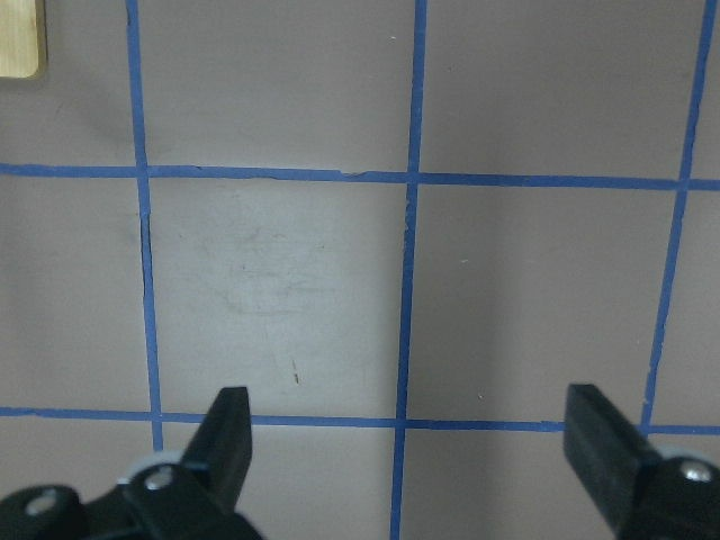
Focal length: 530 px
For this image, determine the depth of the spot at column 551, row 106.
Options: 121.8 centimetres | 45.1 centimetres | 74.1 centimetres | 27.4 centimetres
45.1 centimetres
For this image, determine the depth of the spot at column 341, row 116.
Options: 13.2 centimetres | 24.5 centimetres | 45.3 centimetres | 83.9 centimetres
45.3 centimetres
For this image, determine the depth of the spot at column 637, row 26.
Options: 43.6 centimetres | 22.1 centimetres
43.6 centimetres
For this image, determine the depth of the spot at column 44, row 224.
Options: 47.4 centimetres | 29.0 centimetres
47.4 centimetres
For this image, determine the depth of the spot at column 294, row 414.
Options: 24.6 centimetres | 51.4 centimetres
51.4 centimetres
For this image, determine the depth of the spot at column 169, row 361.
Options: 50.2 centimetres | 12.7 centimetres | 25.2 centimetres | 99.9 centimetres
50.2 centimetres
